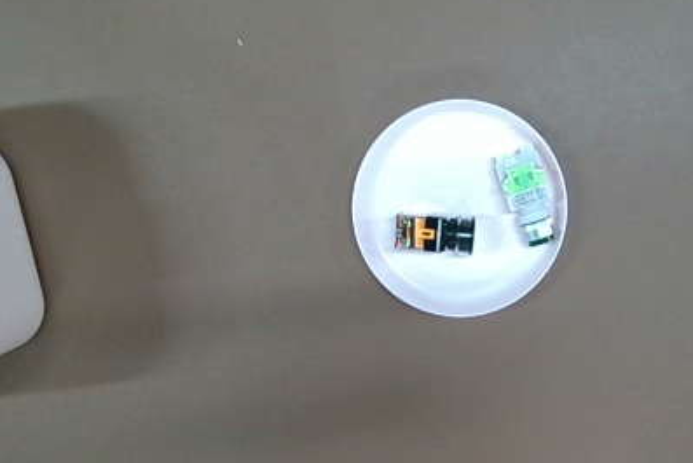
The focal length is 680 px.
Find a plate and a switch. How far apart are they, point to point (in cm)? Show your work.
Plate: pixel (454, 282), depth: about 60.3 cm
Switch: pixel (435, 234), depth: about 56.6 cm
Gap across the image: about 4.0 cm
Depth gap = 60.3 - 56.6 = 3.7 cm
Distance = sqrt(gap across the image^2 + depth gap^2) = sqrt(4.0^2 + 3.7^2) = 5.4 cm
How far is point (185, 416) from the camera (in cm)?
64.8
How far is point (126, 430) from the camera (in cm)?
65.4
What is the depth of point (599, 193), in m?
0.585
